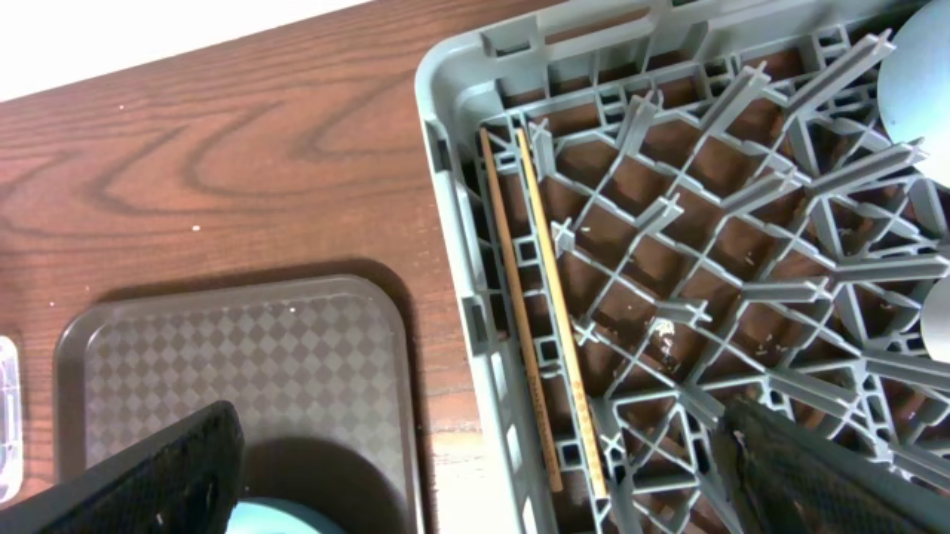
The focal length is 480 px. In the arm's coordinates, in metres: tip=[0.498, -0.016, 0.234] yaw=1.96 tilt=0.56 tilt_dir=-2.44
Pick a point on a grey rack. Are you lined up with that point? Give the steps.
Grey rack: pixel (833, 208)
Going straight down, the gripper lands at: (537, 355)
Gap right in the picture ~ 0.178 m
Gap up in the picture ~ 0.092 m
Picture right, in the arm's axes = (cos(yaw), sin(yaw)) = (cos(1.96), sin(1.96)) = (-0.379, 0.925)
Picture up, in the arm's axes = (-sin(yaw), cos(yaw)) = (-0.925, -0.379)
Move = gap right * picture right + gap up * picture up = 0.178 * (-0.379, 0.925) + 0.092 * (-0.925, -0.379) = (-0.153, 0.130) m
Target = tip + move = (0.498, -0.016) + (-0.153, 0.130) = (0.345, 0.114) m
Length of the move = sqrt((-0.153)**2 + 0.130**2) = 0.201 m
Lined up (within 0.02 m)? 0.201 >= 0.02, so no
